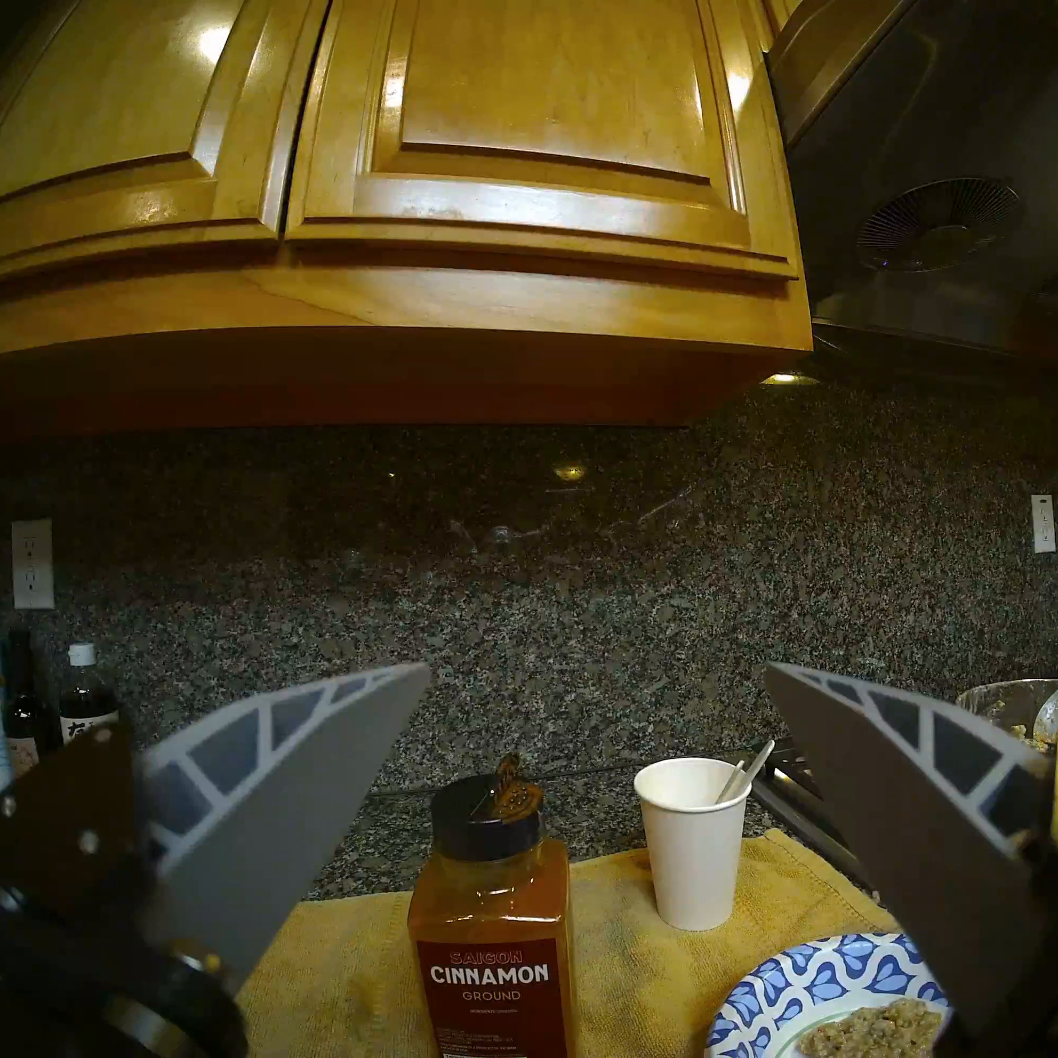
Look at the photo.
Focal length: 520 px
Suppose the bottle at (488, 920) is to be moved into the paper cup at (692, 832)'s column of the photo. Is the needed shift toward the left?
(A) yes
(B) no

(B) no

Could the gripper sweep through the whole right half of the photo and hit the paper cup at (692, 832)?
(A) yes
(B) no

(A) yes

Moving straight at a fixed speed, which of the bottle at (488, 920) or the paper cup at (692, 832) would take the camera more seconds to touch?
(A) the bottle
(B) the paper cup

(B) the paper cup

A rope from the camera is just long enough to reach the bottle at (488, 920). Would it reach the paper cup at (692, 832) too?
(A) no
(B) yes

(A) no

